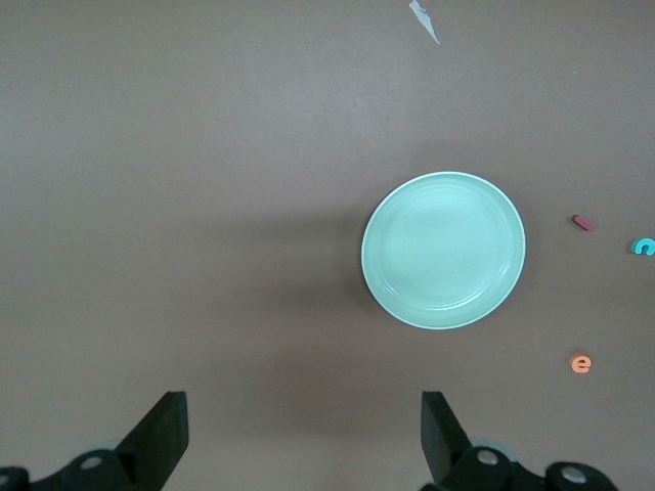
nearest pick (the spot at (383, 408), the spot at (480, 179)):
the spot at (480, 179)
the spot at (257, 212) distance to camera:
49.7 cm
depth reading for the spot at (173, 230):
50.5 cm
depth to the spot at (244, 331):
53.5 cm
